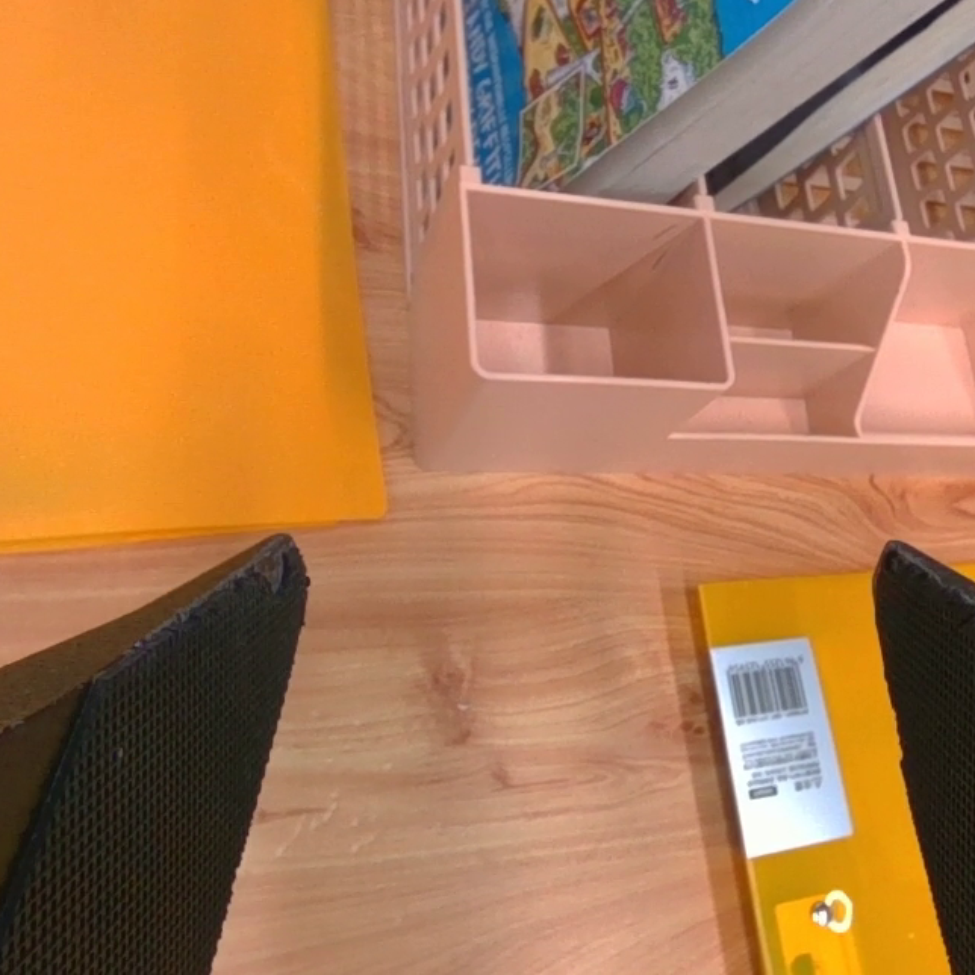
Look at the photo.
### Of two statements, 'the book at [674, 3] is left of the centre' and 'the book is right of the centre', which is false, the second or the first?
the first

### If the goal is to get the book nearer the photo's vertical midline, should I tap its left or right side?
right

